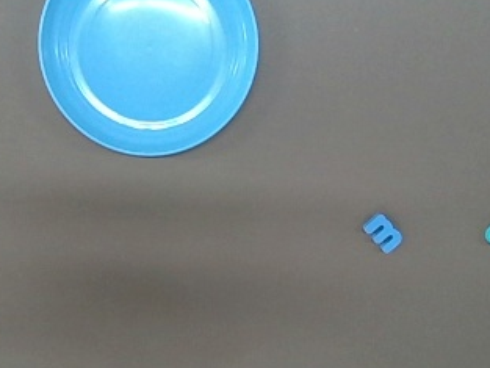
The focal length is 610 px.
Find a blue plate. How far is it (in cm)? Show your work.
Position in the image: (147, 35)
Opposite edges: (39, 44), (257, 44)
Apparent span = 257 - 39 = 218 px
Physical span ≈ 19.6 cm
Depth = focal length · physical span / apparent span = 610 · 19.6 / 218 = 54.8 cm
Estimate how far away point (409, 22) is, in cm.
55.9
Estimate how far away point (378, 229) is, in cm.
59.1
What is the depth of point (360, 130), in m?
0.578
